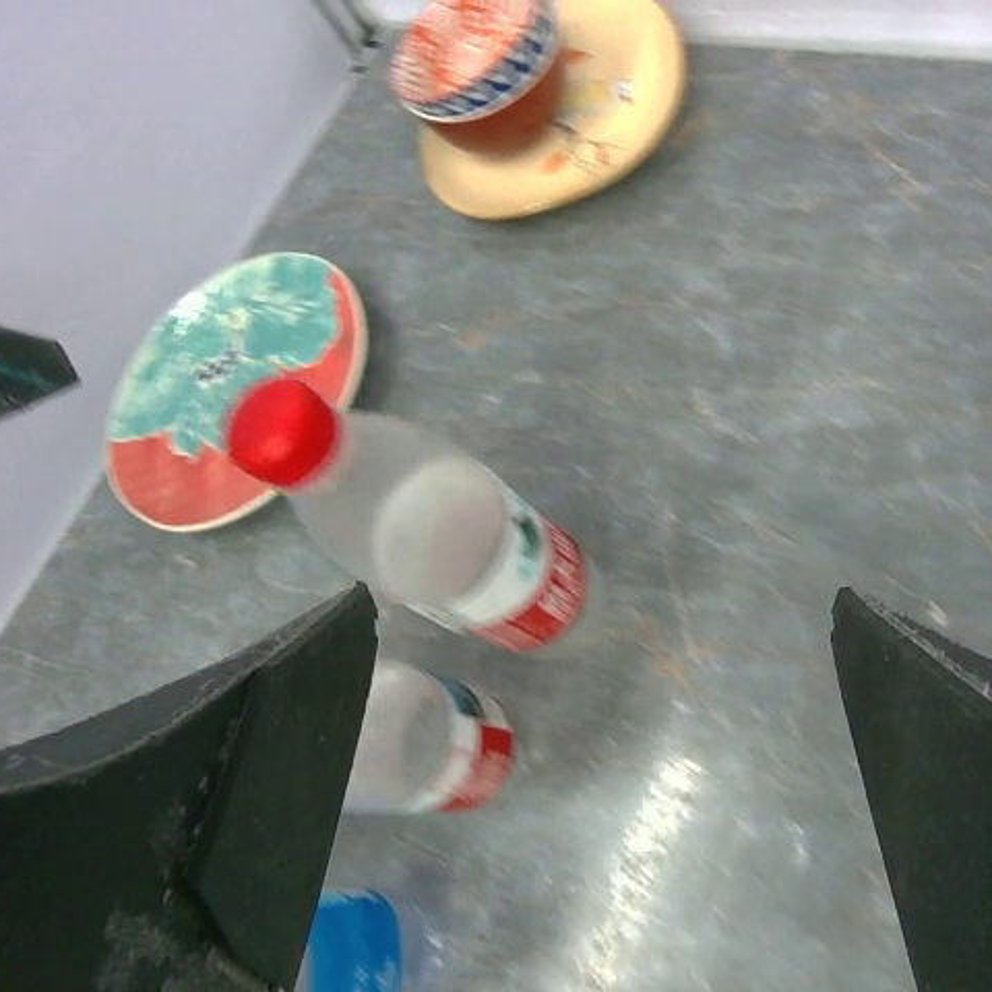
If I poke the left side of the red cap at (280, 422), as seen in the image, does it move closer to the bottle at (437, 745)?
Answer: yes
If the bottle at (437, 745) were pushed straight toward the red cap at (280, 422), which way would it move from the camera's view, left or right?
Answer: left
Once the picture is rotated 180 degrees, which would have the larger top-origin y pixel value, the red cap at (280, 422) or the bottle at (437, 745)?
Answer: the red cap
